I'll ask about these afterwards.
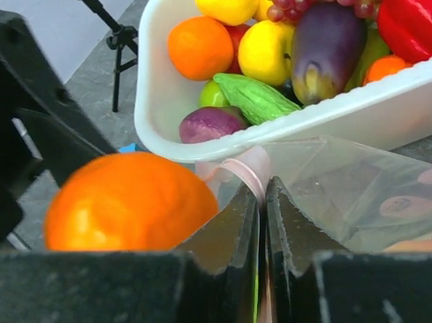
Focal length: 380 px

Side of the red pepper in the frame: right.
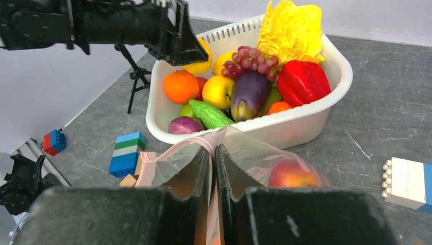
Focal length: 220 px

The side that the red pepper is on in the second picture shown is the right.
